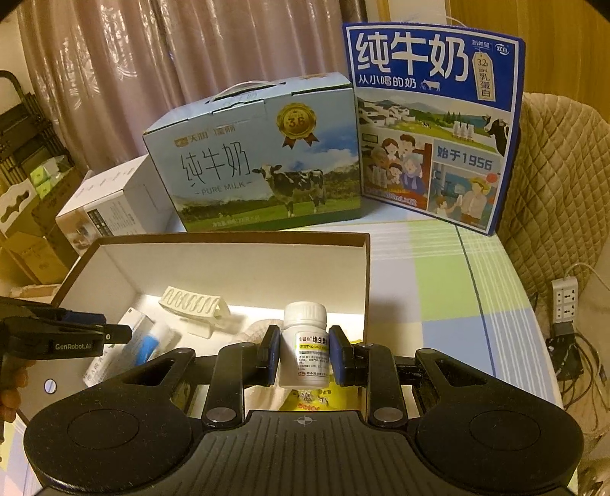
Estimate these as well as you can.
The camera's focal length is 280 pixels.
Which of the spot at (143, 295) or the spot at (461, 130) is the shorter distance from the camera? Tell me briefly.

The spot at (461, 130) is nearer.

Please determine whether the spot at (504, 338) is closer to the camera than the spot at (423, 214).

Yes

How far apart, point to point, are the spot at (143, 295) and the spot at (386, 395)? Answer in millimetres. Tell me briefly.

411 millimetres

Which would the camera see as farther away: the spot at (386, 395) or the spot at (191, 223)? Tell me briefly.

The spot at (191, 223) sits farther back.

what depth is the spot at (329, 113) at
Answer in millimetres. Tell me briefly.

Close to 304 millimetres.

